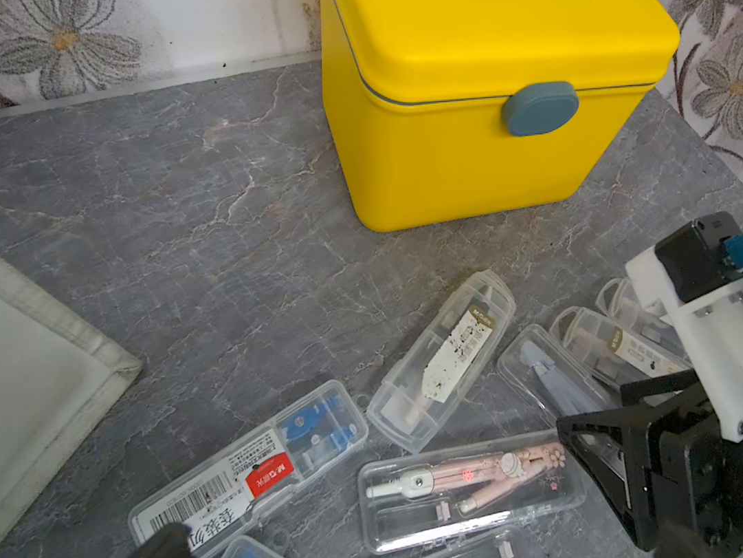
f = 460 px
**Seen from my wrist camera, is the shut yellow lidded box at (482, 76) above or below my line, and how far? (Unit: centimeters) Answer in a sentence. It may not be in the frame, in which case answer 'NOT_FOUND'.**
Moving 6.9 centimeters up aligns it.

